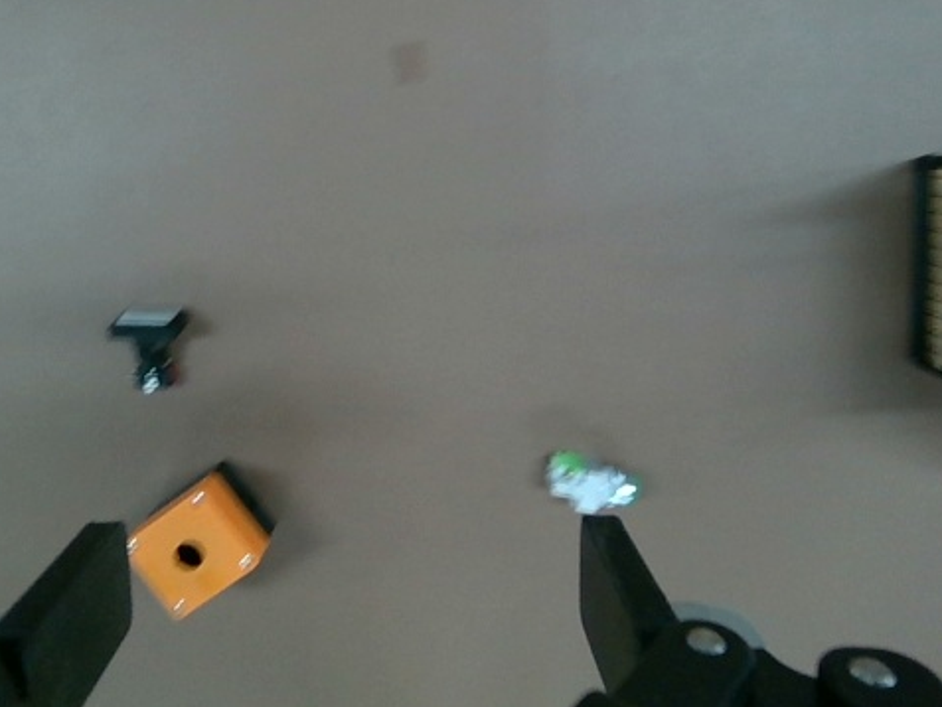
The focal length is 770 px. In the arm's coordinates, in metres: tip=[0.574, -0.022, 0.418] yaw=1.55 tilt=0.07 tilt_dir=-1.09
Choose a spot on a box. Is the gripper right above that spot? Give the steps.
Box: pixel (198, 544)
Spot straight below the gripper: (430, 260)
Gap right in the image ≈ -0.170 m
Gap up in the image ≈ -0.198 m
Image right, in the arm's axes = (cos(yaw), sin(yaw)) = (cos(1.55), sin(1.55)) = (0.021, 1.000)
Image up, in the arm's axes = (-sin(yaw), cos(yaw)) = (-1.000, 0.021)
Move = gap right * image right + gap up * image up = -0.170 * (0.021, 1.000) + (-0.198) * (-1.000, 0.021) = (0.194, -0.174) m
Target = tip + move = (0.574, -0.022) + (0.194, -0.174) = (0.768, -0.196) m
Length of the move = sqrt(0.194^2 + (-0.174)^2) = 0.261 m
Lined up (within 0.02 m)? 0.261 >= 0.02, so no
